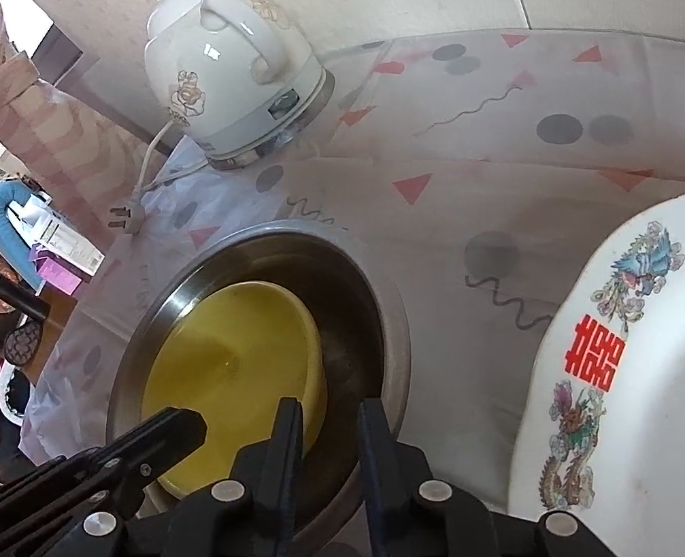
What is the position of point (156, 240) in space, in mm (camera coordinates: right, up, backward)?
(-185, 40, -390)

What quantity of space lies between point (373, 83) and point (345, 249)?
9.26 inches

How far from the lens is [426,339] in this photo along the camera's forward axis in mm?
200

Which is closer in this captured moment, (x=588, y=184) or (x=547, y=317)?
(x=547, y=317)

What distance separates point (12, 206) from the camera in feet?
3.755

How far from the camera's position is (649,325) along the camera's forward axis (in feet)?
0.383

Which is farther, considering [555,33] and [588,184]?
[555,33]

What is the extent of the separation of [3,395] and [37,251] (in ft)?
2.170

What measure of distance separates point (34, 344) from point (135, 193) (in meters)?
0.822

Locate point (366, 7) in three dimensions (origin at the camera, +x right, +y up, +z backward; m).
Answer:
(0.026, 0.271, -0.356)

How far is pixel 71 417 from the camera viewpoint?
309 mm

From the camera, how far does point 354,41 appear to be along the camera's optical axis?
0.400m

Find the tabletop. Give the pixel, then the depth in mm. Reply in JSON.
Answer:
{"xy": [472, 150], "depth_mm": 252}

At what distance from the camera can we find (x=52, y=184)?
51.0cm

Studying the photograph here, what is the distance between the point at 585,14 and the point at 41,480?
48.1cm

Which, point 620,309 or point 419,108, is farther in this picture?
point 419,108

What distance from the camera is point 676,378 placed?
0.374 feet

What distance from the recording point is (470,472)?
0.155 metres
